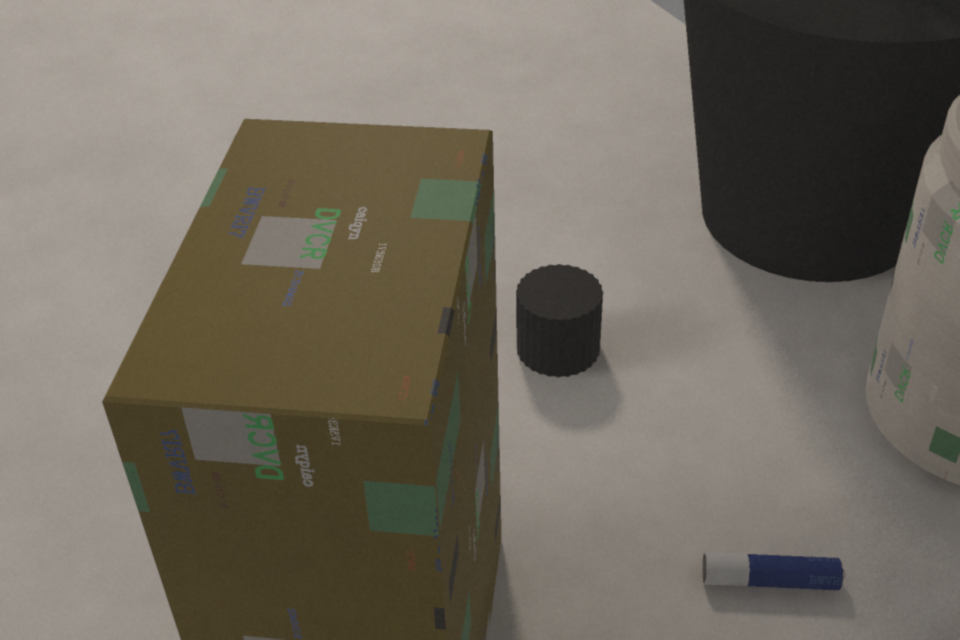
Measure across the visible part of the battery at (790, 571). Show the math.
Physical span ≈ 4.5 cm
Edge pixels: (702, 568), (844, 574)
Apparent span = √((844 - 702)² + (574 - 568)²) = 142 px
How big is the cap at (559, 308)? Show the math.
Physical span ≈ 4.5 cm
Edge pixels: (559, 264), (559, 377)
Apparent span = 377 - 264 = 113 px
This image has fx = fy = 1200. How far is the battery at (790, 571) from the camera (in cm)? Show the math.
Distance = focal length × physical span / apparent span = 1200 × 4.5 / 142 = 38.0 cm
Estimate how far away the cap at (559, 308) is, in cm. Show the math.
Distance = focal length × physical span / apparent span = 1200 × 4.5 / 113 = 47.8 cm
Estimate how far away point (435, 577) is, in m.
0.26
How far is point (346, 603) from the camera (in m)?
0.27
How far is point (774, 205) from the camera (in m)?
0.49
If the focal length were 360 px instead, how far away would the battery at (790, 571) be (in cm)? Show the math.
Distance = focal length × physical span / apparent span = 360 × 4.5 / 142 = 11.4 cm
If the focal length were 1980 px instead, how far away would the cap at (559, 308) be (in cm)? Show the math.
Distance = focal length × physical span / apparent span = 1980 × 4.5 / 113 = 78.8 cm
